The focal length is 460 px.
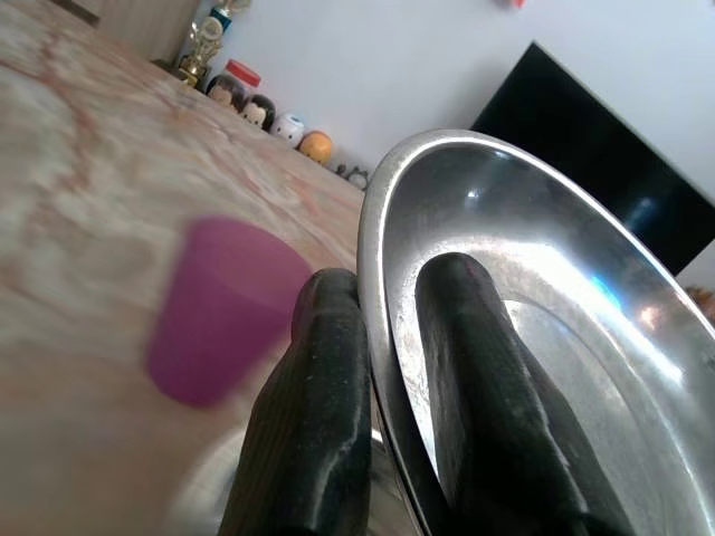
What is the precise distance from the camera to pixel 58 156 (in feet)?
1.166

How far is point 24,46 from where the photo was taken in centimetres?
49.1

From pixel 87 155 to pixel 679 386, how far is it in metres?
0.439

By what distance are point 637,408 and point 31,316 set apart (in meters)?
0.282

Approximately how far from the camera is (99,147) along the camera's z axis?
405 mm

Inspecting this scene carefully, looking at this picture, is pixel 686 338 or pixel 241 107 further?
pixel 241 107

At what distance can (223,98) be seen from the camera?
125.5cm

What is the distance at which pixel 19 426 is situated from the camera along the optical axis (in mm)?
179

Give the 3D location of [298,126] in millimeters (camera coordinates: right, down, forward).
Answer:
(-196, -440, 1386)

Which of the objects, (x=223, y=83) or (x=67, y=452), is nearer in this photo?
(x=67, y=452)

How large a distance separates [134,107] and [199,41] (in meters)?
0.845

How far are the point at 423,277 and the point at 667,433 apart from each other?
149mm

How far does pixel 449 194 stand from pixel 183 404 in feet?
0.567

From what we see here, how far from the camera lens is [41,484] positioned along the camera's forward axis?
16.8 cm

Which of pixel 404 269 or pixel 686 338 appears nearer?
pixel 404 269

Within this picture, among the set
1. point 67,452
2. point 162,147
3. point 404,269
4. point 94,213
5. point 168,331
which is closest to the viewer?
point 404,269

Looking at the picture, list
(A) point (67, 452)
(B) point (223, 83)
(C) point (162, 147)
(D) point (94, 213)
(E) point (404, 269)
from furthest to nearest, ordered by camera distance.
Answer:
(B) point (223, 83)
(C) point (162, 147)
(D) point (94, 213)
(A) point (67, 452)
(E) point (404, 269)

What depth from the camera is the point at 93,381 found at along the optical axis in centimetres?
21.6

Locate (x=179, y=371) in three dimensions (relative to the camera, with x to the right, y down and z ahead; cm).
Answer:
(-9.0, 4.9, 22.1)

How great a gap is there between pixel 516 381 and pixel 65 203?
1.130 feet

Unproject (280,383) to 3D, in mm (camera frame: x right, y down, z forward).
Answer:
(-12, 16, 66)

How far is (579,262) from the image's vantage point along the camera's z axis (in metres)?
0.203

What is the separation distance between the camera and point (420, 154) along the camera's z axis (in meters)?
0.133
